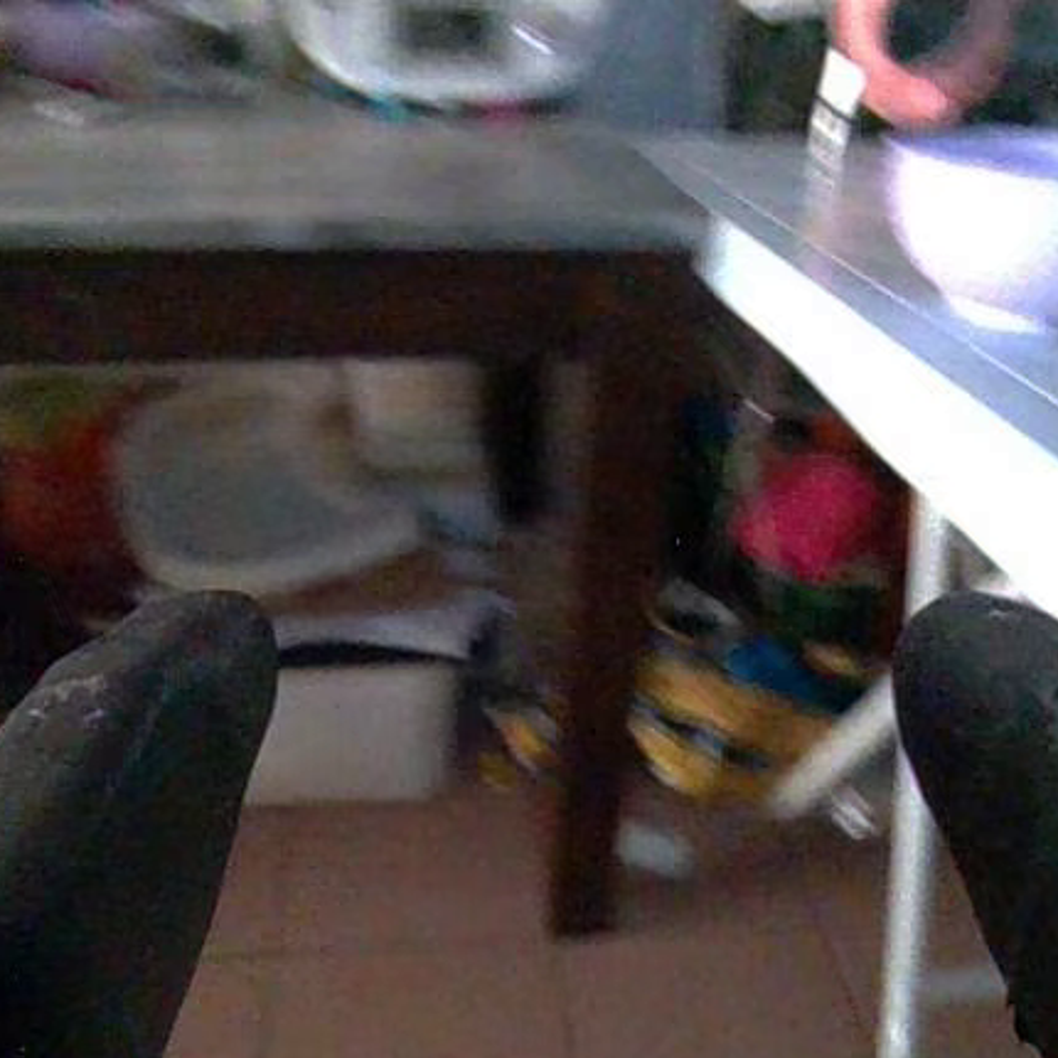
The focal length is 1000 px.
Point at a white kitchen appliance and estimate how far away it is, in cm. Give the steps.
Pixel: (404, 50)
Edge pixels: (306, 52), (596, 52)
Span in pixels = 596 - 306 = 290 px
True span ≈ 24.4 cm
Depth = focal length × true span / span in pixels = 1000 × 24.4 / 290 = 84.1 cm
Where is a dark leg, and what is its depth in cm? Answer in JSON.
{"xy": [633, 343], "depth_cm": 61.4}
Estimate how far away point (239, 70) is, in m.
0.937
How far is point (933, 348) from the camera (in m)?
0.379
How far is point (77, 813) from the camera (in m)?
0.063
